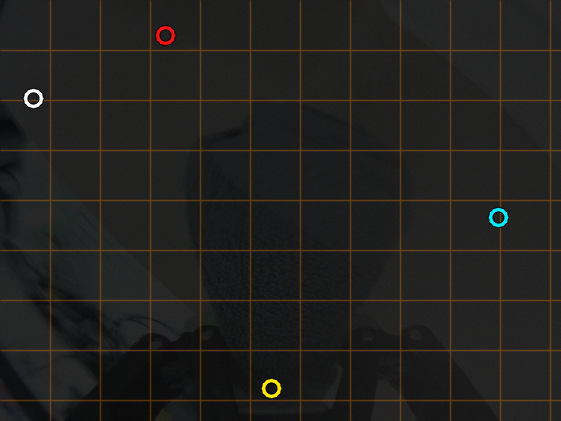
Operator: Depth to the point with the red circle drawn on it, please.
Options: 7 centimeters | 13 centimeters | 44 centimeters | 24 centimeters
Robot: 24 centimeters
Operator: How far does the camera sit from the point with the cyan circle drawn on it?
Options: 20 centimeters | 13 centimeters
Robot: 20 centimeters
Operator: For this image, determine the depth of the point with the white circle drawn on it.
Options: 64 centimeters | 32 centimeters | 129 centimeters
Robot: 32 centimeters
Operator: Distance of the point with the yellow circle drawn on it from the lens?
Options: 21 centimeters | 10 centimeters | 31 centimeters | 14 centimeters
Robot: 10 centimeters
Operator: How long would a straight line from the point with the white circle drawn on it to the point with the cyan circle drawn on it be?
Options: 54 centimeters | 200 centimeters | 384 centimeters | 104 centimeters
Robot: 54 centimeters
